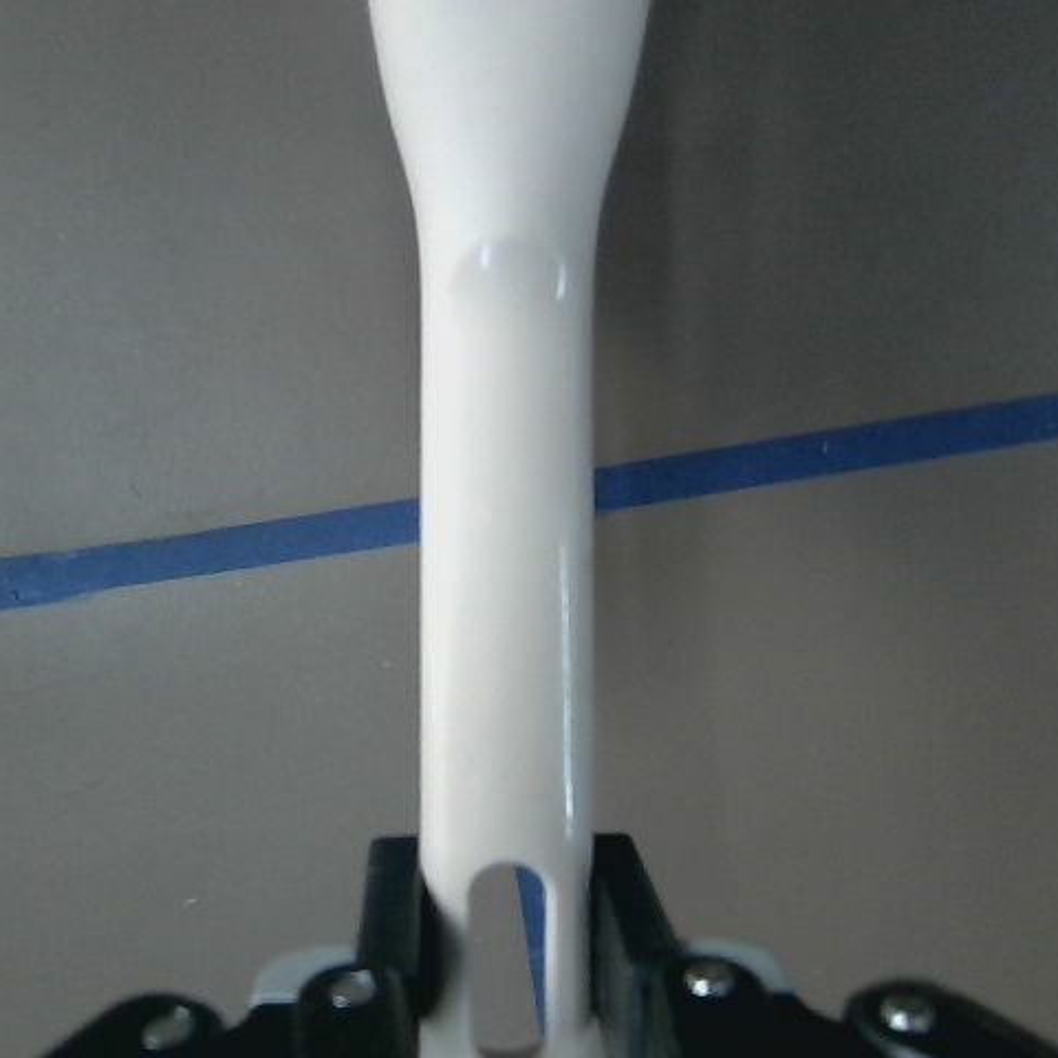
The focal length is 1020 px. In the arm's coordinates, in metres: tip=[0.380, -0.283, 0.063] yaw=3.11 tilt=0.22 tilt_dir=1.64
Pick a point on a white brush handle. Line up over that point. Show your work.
White brush handle: at (505, 89)
Where the gripper would land: (503, 904)
Gap right in the image ≈ 0.000 m
Gap up in the image ≈ 0.119 m
Image right, in the arm's axes = (cos(yaw), sin(yaw)) = (cos(3.11), sin(3.11)) = (-1.000, 0.032)
Image up, in the arm's axes = (-sin(yaw), cos(yaw)) = (-0.032, -1.000)
Move = gap right * image right + gap up * image up = 0.000 * (-1.000, 0.032) + 0.119 * (-0.032, -1.000) = (-0.004, -0.119) m
New position = tip + move = (0.380, -0.283) + (-0.004, -0.119) = (0.376, -0.402) m
Length of the move = sqrt((-0.004)^2 + (-0.119)^2) = 0.119 m
Lined up already (within 0.02 m)? 0.119 >= 0.02, so no
